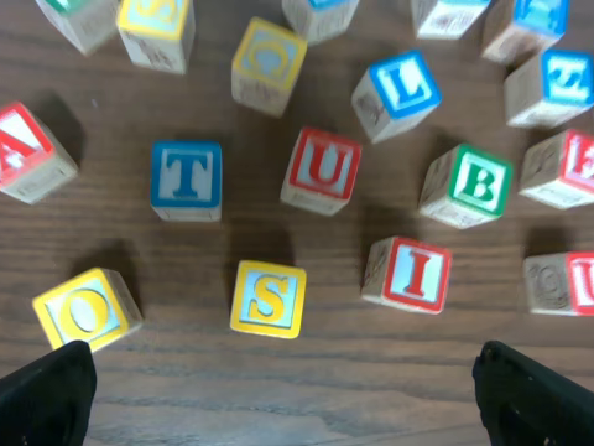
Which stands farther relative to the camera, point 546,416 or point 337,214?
point 337,214

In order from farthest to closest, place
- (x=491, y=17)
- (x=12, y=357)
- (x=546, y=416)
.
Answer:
(x=491, y=17) → (x=12, y=357) → (x=546, y=416)

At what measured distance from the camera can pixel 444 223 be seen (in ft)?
0.743

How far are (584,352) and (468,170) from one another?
0.127 metres

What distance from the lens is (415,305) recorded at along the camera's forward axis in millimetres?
184

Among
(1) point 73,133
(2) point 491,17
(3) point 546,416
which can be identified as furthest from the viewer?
(2) point 491,17

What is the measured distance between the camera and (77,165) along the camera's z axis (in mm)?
198

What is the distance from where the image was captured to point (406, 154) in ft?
0.755

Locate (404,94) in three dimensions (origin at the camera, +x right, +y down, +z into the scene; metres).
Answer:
(0.053, -0.064, 0.202)

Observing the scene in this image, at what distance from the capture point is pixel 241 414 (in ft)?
0.629

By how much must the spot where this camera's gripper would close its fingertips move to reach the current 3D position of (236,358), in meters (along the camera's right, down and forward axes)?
(-0.025, 0.033, 0.101)

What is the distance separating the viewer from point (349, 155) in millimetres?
192

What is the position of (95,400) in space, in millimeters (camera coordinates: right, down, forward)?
(-93, 82, 182)

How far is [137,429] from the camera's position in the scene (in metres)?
0.183

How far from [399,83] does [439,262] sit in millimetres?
90

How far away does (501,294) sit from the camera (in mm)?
225

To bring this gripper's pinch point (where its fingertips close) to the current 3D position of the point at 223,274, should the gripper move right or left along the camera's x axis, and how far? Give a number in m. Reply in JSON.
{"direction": "left", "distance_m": 0.032}

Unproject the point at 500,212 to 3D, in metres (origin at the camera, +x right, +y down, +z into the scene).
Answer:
(0.099, -0.005, 0.200)

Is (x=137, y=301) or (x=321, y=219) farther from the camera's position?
(x=321, y=219)

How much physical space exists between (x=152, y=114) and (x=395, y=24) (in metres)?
0.153

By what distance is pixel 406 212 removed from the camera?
224mm

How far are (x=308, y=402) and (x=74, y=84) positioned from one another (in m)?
0.202

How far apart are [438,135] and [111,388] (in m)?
0.218

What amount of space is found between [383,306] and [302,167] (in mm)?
85

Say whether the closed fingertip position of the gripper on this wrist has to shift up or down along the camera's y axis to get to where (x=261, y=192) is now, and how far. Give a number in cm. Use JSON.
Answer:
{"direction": "up", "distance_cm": 5.0}

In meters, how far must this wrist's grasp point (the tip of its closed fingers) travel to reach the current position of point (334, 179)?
0.110
